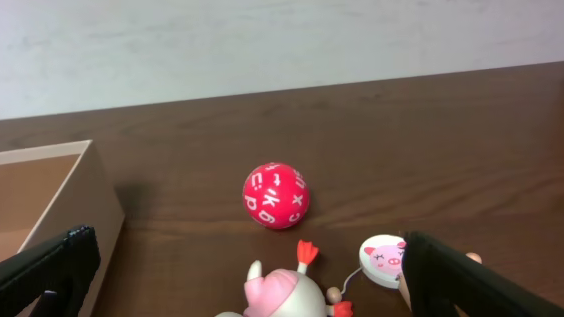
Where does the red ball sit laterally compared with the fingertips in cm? 2.5 to the right
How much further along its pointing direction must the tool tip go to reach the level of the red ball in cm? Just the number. 16.6
